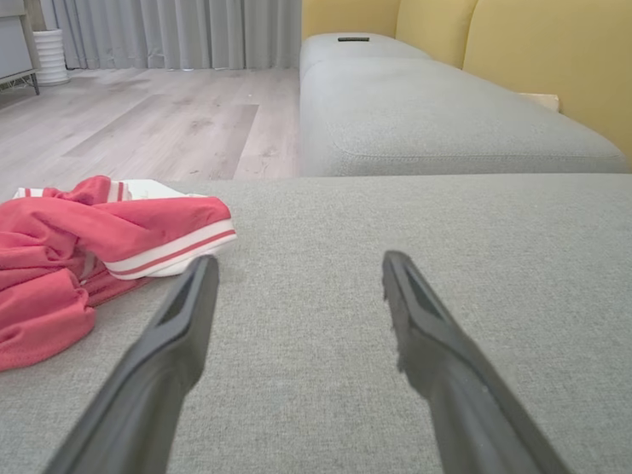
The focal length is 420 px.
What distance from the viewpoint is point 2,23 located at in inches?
88.61

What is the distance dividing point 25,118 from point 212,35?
6.347 ft

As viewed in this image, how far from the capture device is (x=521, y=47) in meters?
1.220

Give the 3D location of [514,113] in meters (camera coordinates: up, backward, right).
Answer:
(0.252, -0.856, 0.405)

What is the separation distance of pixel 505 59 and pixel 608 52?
475mm

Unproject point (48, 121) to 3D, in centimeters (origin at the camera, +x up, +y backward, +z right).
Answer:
(60.6, -208.5, -140.1)

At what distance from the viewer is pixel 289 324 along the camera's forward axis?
0.275m

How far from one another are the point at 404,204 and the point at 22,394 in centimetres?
34.9

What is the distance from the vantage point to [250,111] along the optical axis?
90.90 inches

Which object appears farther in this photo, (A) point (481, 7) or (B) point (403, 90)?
(A) point (481, 7)

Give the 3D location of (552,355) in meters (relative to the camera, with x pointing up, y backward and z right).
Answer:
(-0.072, -0.258, 0.144)

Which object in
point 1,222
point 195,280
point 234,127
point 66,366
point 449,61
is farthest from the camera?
point 234,127

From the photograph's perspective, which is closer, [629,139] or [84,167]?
[629,139]

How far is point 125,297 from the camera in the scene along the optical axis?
0.969ft

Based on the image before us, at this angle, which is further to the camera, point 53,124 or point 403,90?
point 53,124

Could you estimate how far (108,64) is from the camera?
11.895ft

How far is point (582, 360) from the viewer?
0.254m

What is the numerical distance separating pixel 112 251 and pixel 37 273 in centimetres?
4.6

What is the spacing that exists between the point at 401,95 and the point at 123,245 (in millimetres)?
816

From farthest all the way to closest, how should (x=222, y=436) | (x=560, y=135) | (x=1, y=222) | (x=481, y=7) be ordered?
(x=481, y=7) > (x=560, y=135) > (x=1, y=222) > (x=222, y=436)

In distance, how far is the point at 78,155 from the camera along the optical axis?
165.9 cm

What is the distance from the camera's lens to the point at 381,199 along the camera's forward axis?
0.437 m

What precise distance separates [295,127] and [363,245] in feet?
5.881
